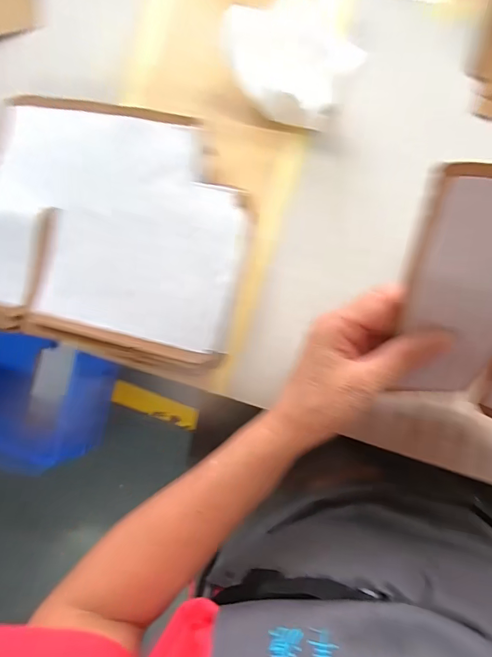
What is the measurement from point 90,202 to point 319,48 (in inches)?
8.84

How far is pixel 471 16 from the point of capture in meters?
0.371

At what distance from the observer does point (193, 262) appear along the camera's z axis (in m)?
0.368

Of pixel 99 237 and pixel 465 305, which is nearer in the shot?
pixel 465 305

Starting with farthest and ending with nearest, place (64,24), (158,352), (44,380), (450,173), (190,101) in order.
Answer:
(44,380) > (64,24) > (190,101) > (158,352) > (450,173)

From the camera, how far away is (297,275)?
37.9cm

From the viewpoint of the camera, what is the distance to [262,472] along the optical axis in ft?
0.927

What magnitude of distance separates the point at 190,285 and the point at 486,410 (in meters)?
0.259

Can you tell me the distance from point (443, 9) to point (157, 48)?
0.252 metres

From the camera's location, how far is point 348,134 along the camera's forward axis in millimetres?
376

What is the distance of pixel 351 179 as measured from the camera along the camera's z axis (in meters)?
0.373

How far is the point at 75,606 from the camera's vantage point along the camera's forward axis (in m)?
0.275

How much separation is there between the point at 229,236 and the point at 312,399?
6.42 inches

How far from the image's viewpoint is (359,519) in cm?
35.5

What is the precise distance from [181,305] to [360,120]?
0.214 meters

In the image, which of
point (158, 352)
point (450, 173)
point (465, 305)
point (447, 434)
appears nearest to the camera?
point (450, 173)

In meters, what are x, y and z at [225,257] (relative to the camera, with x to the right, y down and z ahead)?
(-0.015, -0.055, 0.362)

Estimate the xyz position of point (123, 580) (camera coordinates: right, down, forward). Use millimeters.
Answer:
(-85, 174, 267)

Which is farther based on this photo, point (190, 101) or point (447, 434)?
point (190, 101)

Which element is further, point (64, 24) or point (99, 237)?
point (64, 24)

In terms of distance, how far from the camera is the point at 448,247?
8.74 inches

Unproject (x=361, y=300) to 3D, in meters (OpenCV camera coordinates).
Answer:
(0.075, -0.016, 0.270)

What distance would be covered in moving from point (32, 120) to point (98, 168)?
0.080 m
